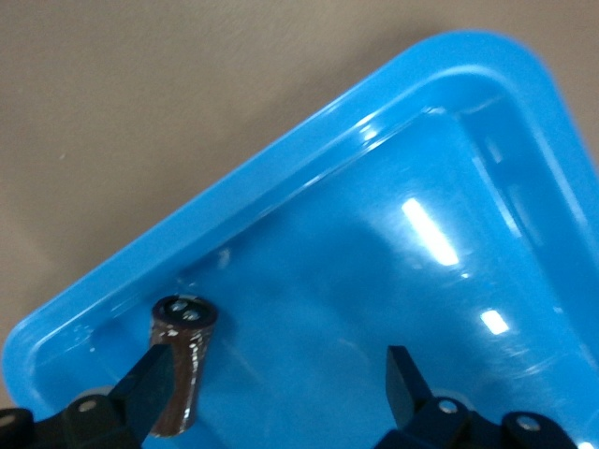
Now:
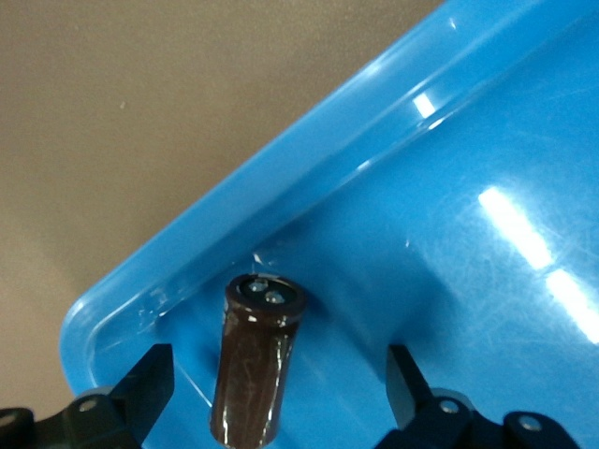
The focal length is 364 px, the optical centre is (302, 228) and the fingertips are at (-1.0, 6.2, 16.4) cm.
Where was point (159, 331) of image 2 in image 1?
[93, 343]
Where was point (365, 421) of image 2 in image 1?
[274, 409]
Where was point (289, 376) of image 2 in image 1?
[206, 376]
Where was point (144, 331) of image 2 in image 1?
[80, 344]
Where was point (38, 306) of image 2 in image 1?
out of view
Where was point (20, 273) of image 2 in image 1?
out of view
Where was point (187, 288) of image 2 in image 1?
[119, 308]
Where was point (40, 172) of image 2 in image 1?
out of view
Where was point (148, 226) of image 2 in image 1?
[86, 260]
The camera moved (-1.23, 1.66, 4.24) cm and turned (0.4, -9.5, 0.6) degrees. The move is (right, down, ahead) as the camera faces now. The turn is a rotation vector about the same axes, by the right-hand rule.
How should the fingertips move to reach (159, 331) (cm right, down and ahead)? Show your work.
In image 1: (93, 343)
Lens distortion: small, but the point shifts too little to triangulate reliably
Depth ~ 15.7 cm
Right of the camera = (x - centre x) * depth / focal length = (159 - 302) * 15.7 / 364 = -6.2 cm
Down from the camera = (y - centre y) * depth / focal length = (331 - 228) * 15.7 / 364 = 4.4 cm
Offset = (right, down, depth) - fingertips = (-6.2, 4.4, 15.7) - (-1.0, 6.2, 16.4) = (-5.2, -1.8, -0.7) cm
If I closed now, would that point be between the fingertips? no
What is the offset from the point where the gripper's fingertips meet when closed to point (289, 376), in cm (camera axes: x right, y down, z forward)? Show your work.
In image 1: (206, 376)
Lens distortion: small
With the camera's turn undone = (206, 376) rotated by (-0.4, 9.5, -0.6) degrees = (270, 375)
Parallax in x = 270 - 289 = -19 px
Pixels from centre = 270 - 302 = -32 px
Depth = (focal length * move right - pixels from centre * move ahead) / parallax = (364 * (-1.23) - (-32) * 4.24) / (-19) = (-447.72 - (-135.68)) / (-19) = -312.04 / (-19) = 16.4 cm
Right of the camera = (x - centre x) * depth / focal length = (289 - 302) * 16.4 / 364 = -0.6 cm
Down from the camera = (y - centre y) * depth / focal length = (376 - 228) * 16.4 / 364 = 6.7 cm
Offset = (right, down, depth) - fingertips = (-0.6, 6.7, 16.4) - (-1.0, 6.2, 16.4) = (0.4, 0.5, 0.0) cm
If I closed now, would that point be between the fingertips? yes
